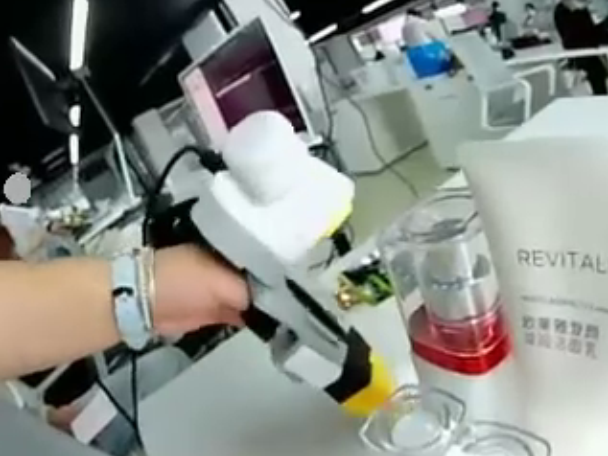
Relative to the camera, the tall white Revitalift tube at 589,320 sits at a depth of 7.8 centimetres.
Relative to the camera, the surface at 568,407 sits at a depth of 8.7 centimetres.
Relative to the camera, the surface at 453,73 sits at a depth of 251.4 centimetres.
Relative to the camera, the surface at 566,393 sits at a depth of 8.7 centimetres.
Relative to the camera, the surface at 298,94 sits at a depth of 66.0 centimetres.
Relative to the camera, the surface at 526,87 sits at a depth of 181.9 centimetres.
